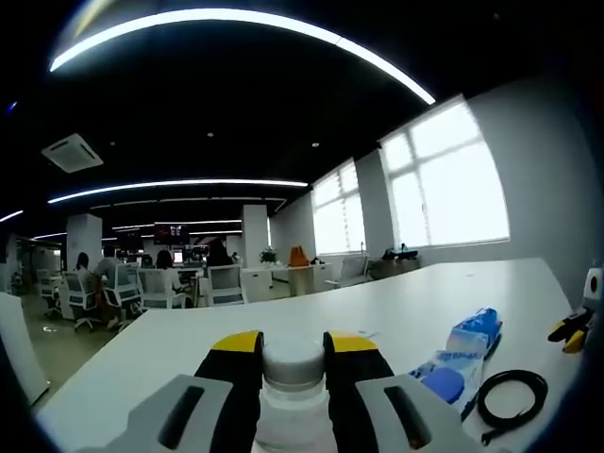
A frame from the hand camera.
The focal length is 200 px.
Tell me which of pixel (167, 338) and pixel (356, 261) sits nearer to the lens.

pixel (167, 338)

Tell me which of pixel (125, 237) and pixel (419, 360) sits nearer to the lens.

pixel (419, 360)

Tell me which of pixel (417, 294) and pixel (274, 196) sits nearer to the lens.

pixel (417, 294)

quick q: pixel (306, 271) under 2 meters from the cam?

no

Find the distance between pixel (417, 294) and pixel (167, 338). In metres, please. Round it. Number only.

1.0

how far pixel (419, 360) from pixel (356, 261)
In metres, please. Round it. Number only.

2.4

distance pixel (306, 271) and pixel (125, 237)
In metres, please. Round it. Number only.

3.3

